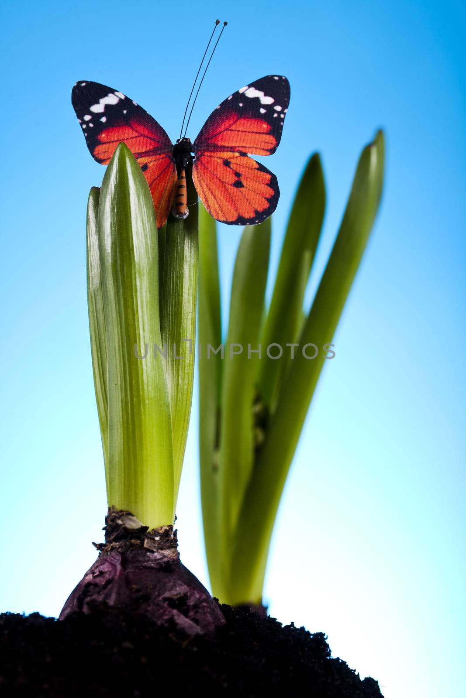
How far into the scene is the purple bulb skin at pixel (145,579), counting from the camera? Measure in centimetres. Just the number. 24.3
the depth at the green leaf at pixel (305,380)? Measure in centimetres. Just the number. 33.1
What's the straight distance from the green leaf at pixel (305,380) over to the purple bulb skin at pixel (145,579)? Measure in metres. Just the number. 0.118
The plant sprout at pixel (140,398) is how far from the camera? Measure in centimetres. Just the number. 26.2
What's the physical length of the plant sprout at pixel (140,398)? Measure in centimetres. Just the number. 15.2
